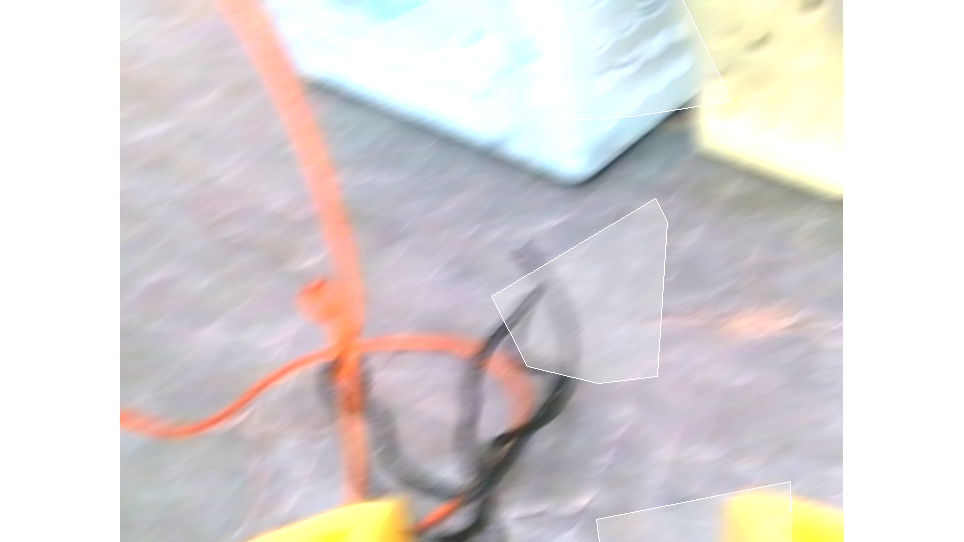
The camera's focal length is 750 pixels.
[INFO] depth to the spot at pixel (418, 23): 27.9 centimeters.
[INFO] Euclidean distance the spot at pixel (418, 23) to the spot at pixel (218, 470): 16.8 centimeters.
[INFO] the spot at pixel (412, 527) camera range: 18.4 centimeters.
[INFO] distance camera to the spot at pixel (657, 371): 20.7 centimeters.
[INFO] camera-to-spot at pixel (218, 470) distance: 21.6 centimeters.
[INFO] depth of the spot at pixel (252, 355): 24.7 centimeters.
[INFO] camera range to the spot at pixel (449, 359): 22.7 centimeters.
